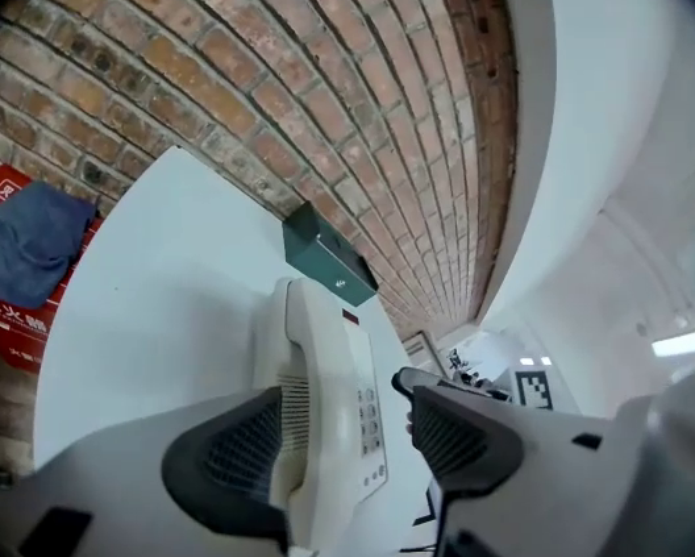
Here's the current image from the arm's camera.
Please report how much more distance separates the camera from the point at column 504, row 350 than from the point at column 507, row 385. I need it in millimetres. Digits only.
4391
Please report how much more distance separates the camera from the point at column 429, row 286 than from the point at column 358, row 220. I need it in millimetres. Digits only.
524
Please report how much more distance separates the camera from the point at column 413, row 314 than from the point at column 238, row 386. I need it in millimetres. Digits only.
1172
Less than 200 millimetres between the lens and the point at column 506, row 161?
no
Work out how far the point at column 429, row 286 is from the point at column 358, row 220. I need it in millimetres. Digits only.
704
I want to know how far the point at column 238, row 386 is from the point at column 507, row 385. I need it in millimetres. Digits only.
280
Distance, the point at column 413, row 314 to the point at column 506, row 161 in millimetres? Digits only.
1043
